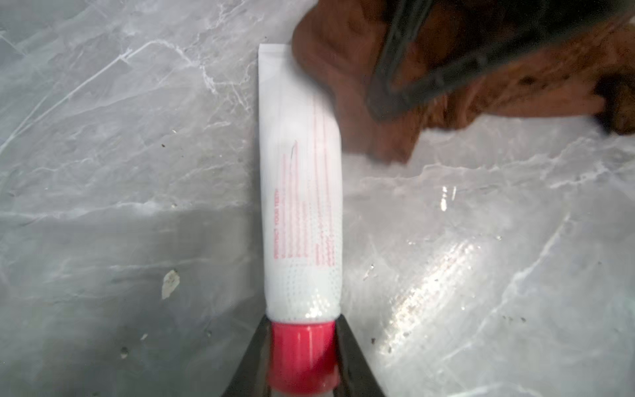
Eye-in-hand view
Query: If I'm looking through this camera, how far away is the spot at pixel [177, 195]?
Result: I'd estimate 124 millimeters.
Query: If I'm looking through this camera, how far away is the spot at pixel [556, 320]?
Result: I'd estimate 104 millimeters.
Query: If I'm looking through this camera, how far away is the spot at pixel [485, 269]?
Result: I'd estimate 109 millimeters.
